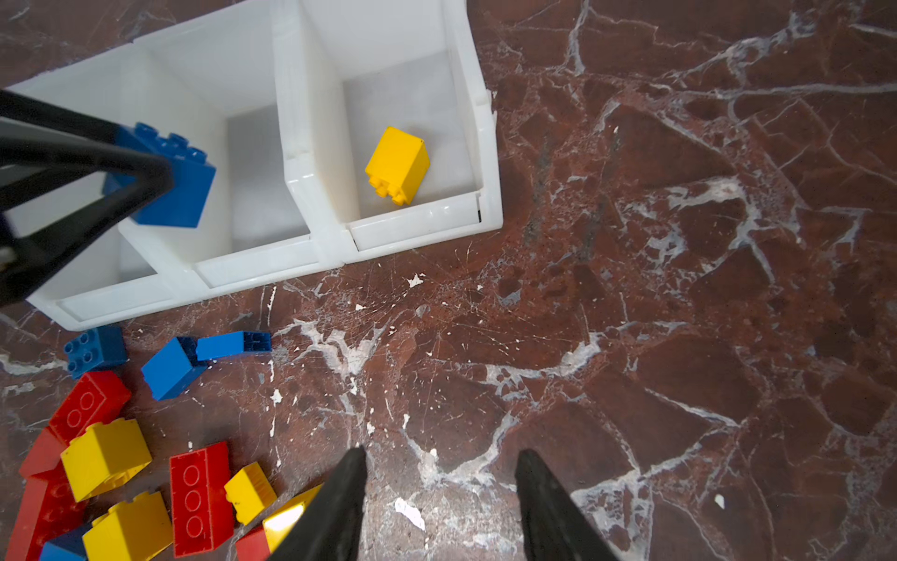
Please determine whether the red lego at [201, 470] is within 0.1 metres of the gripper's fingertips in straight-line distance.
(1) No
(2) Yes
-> 1
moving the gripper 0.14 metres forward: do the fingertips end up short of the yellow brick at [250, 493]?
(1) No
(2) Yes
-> 1
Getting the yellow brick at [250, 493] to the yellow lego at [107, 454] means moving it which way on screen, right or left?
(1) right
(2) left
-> 2
